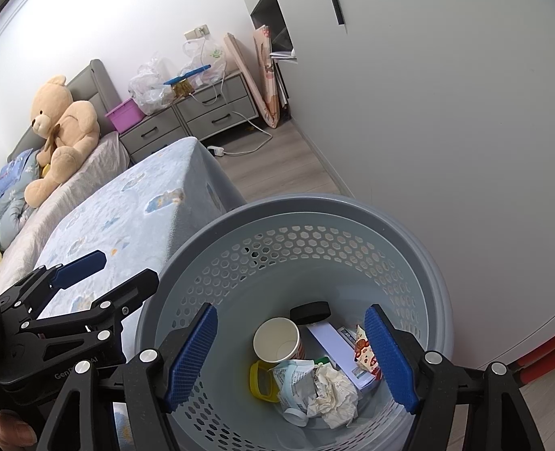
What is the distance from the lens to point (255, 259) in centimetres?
29.7

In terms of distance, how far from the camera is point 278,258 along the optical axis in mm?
304

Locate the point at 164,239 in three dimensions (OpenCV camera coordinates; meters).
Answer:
(-0.153, 0.016, 0.311)

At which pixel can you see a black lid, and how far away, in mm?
[309, 311], 348 mm

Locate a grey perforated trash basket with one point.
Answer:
[431,263]

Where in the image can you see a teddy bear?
(61, 130)

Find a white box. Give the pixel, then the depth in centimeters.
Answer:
[333,343], 32.8 centimeters

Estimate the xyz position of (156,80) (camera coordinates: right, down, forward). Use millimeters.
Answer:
(-742, -892, 1191)

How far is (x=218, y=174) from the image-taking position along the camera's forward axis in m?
0.644

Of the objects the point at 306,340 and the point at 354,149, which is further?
the point at 354,149

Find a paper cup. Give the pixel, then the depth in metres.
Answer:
[277, 339], 0.335 metres

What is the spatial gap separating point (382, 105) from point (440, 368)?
435mm

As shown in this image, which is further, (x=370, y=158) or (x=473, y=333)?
(x=370, y=158)

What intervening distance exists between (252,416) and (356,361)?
161 mm

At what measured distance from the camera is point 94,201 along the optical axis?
1.971ft

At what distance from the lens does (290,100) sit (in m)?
1.342

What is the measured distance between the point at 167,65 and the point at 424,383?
2068mm

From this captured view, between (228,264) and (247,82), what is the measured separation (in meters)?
1.449

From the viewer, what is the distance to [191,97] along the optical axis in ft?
4.464

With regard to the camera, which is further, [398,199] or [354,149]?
[354,149]

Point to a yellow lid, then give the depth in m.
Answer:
(261, 379), 0.317 m

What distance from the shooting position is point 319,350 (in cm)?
35.0

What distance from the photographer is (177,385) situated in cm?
6.5
